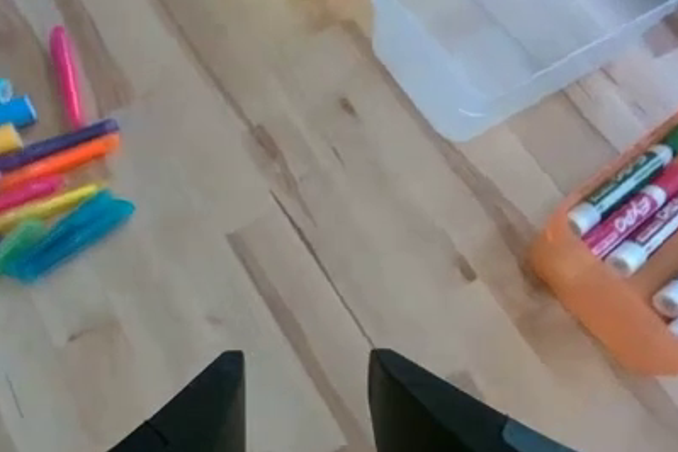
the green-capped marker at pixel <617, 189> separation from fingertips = 13.7 inches
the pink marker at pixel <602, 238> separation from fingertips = 12.8 inches
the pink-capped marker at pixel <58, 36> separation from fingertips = 16.1 inches
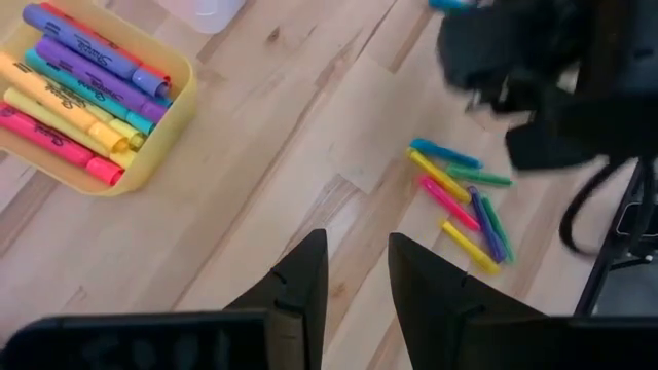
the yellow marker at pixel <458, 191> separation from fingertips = 10.8 inches
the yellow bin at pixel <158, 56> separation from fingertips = 10.0 inches
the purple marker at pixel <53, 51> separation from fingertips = 12.4 inches
